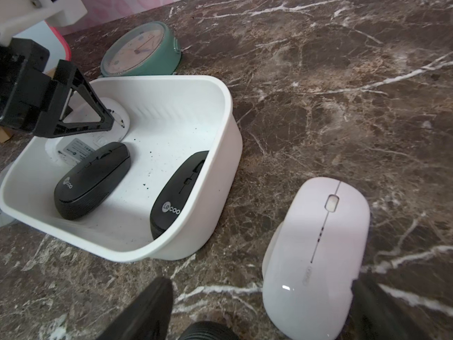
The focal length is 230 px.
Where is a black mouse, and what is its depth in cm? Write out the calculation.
Pixel: (93, 178)
Edge pixels: (78, 163), (107, 196)
Apparent size = √((107 − 78)² + (196 − 163)²) = 44 px
Real size ≈ 5.1 cm
Depth = focal length × real size ÷ apparent size = 230 × 5.1 ÷ 44 = 26.7 cm
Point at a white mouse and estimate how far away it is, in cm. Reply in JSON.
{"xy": [312, 260], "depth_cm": 15.3}
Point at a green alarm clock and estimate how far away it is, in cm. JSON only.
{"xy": [146, 53], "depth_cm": 35.9}
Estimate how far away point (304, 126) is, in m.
0.247
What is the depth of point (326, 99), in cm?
25.6
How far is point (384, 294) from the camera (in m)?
0.079
